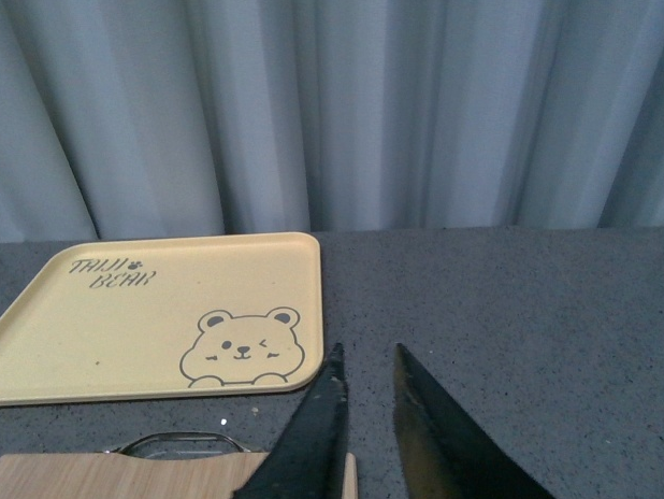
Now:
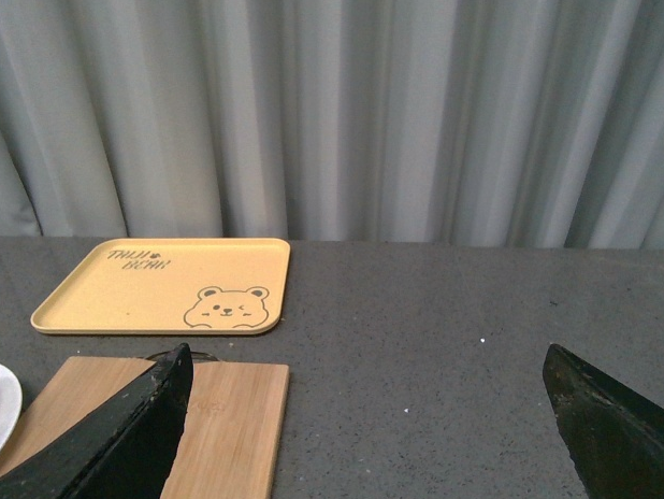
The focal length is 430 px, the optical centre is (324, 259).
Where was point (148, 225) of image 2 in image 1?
[124, 222]
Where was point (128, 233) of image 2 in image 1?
[97, 234]
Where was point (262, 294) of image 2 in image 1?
[291, 319]
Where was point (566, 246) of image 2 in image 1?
out of view
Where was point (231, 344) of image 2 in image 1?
[255, 410]
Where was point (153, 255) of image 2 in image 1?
[132, 264]
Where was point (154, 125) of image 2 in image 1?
[116, 81]
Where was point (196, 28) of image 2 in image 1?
out of view
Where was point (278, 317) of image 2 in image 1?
[321, 358]
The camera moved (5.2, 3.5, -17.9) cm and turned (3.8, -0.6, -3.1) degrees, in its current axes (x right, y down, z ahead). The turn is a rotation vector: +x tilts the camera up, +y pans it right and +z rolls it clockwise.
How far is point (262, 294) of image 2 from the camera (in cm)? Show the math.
In image 1: (291, 319)
Lens distortion: small
Without the rotation = (291, 319) rotated by (-3.8, 0.6, 3.1) degrees = (291, 347)
Disparity in y = 347 - 294 = 53 px
Pixels from centre = 347 - 259 = 88 px
Depth = (focal length * move down - pixels from centre * move ahead) / disparity = (430 * 3.5 - 88 * (-17.9)) / 53 = (1505 - (-1575.2)) / 53 = 3080.2 / 53 = 58.1 cm
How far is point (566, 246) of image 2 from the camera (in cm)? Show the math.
In image 1: out of view, so can't triangulate
Depth by eye ≈ 73.0 cm
